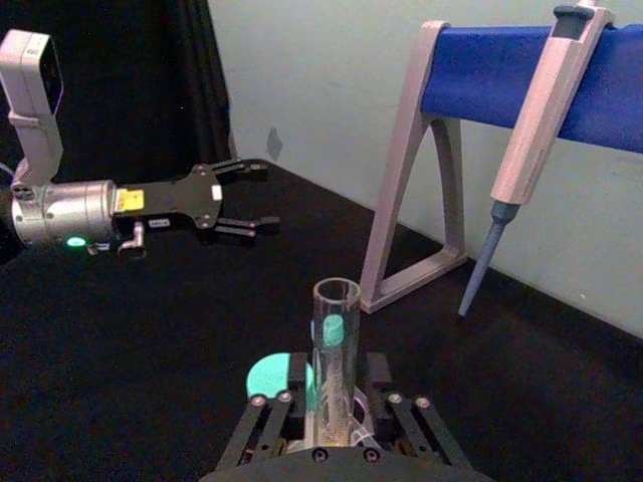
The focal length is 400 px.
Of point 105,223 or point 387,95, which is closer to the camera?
point 105,223

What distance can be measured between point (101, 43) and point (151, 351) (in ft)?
2.321

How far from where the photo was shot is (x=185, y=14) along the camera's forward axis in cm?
83.2

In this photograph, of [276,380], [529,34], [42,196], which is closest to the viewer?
[276,380]

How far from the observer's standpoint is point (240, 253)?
534 millimetres

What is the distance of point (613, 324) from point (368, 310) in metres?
0.245

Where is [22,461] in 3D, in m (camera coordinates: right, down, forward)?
(-0.218, 0.162, 0.289)

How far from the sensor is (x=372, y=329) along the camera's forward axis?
0.399 meters

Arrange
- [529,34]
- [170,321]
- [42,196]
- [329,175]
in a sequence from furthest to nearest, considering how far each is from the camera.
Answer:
[329,175] → [170,321] → [42,196] → [529,34]

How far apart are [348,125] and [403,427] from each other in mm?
554

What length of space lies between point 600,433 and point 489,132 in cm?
30.0

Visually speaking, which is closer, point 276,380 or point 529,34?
point 276,380

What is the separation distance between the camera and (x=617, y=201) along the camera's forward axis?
35.5cm

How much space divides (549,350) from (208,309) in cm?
34.2

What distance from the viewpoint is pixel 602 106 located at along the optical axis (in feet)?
0.778

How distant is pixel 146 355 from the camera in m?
0.376

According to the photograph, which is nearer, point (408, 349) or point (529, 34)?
point (529, 34)

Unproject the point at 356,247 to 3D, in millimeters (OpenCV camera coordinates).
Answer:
(50, 9, 537)

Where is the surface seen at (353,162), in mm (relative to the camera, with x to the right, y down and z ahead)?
(56, -129, 645)

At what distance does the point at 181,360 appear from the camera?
1.209 feet

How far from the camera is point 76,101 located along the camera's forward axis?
0.797 meters

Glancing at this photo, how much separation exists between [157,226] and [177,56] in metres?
0.667

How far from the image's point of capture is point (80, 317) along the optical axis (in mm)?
429
